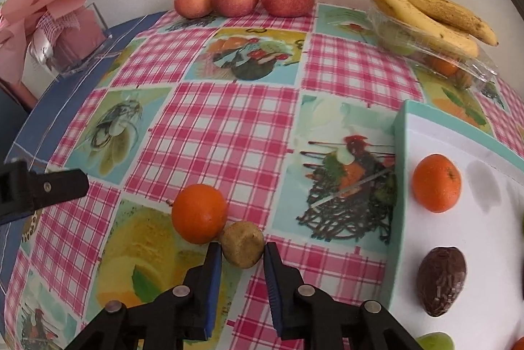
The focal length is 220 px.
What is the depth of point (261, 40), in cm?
21.2
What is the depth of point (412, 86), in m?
0.15
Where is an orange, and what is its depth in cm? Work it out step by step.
Position in the image: (199, 206)
Edge pixels: (192, 243), (206, 185)
Apparent size = √((206 - 192)² + (243 - 185)²) = 60 px
Physical size ≈ 3.4 cm
Distance = focal length · physical size / apparent size = 220 · 3.4 / 60 = 12.5 cm
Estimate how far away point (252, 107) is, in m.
0.18
